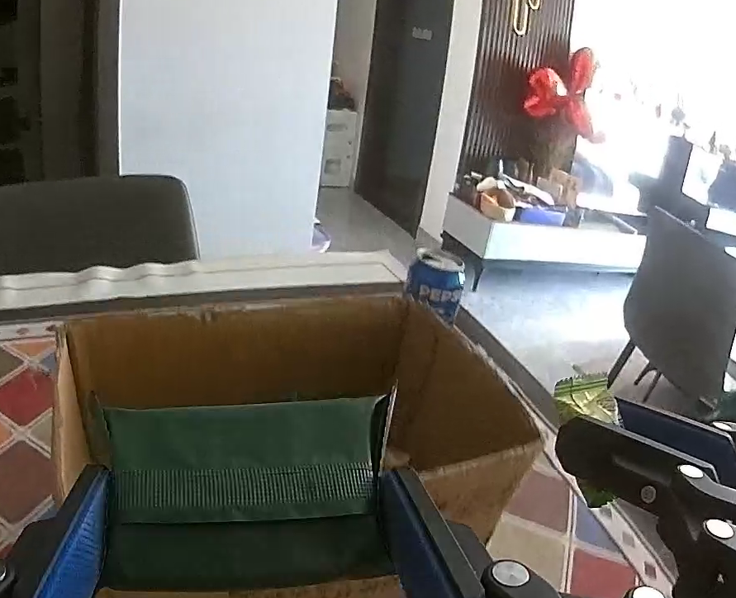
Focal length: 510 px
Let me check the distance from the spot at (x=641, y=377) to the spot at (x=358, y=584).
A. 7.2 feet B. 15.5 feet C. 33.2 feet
A

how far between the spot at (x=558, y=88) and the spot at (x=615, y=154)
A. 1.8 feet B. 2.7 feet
B

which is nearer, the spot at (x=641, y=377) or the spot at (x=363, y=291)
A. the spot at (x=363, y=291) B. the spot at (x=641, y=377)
A

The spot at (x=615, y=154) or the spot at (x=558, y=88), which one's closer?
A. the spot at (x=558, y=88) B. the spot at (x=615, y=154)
A

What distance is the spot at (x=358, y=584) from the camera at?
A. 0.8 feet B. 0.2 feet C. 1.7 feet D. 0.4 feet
A

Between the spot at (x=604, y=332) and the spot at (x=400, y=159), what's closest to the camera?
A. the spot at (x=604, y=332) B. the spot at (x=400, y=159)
A

